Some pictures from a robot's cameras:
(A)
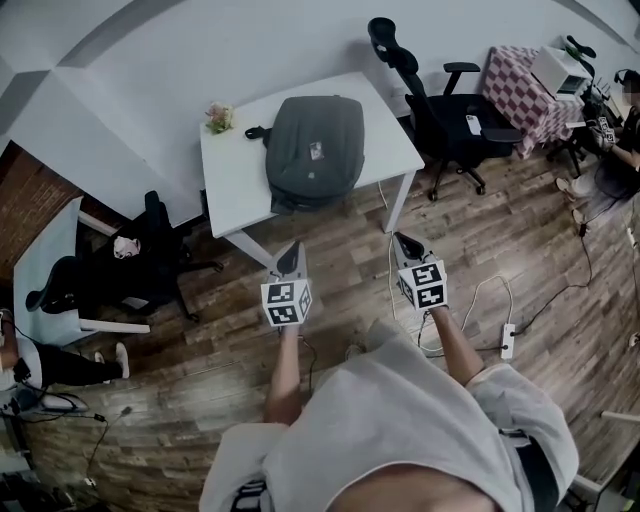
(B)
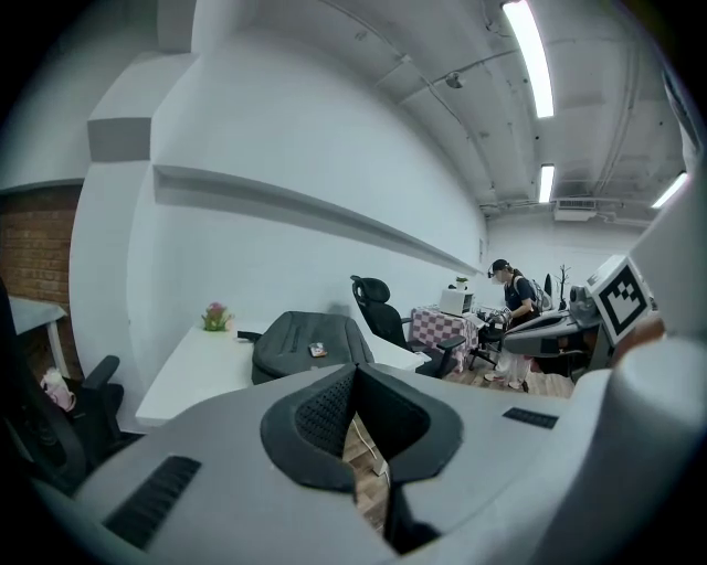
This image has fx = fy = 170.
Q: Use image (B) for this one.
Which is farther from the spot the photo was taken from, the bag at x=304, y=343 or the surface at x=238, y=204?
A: surface at x=238, y=204
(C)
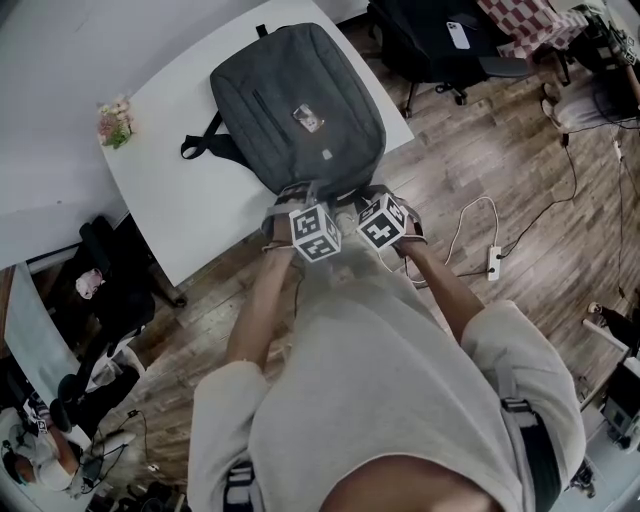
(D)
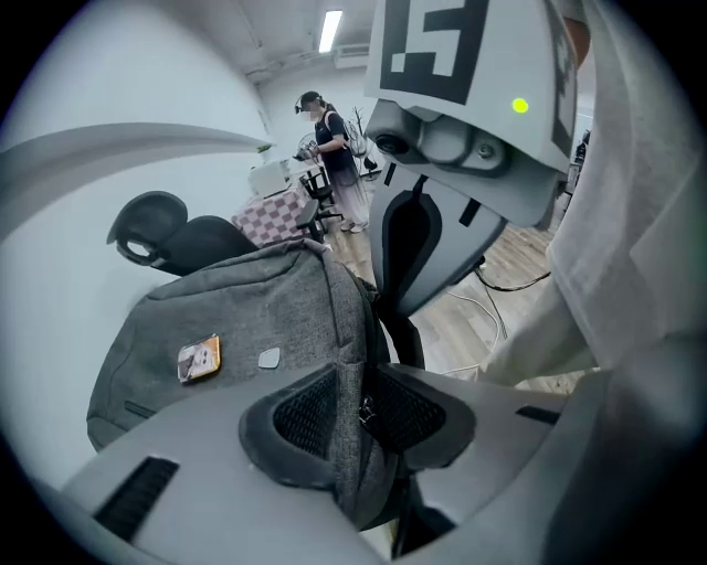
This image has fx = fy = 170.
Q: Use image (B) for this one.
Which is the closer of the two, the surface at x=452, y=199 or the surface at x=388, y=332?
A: surface at x=388, y=332
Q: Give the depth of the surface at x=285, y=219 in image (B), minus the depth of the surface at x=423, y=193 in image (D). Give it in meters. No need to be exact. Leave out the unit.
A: 0.86
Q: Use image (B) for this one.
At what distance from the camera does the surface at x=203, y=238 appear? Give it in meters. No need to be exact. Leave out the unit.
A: 0.68
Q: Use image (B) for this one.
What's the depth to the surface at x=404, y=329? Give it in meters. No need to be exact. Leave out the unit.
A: 1.84
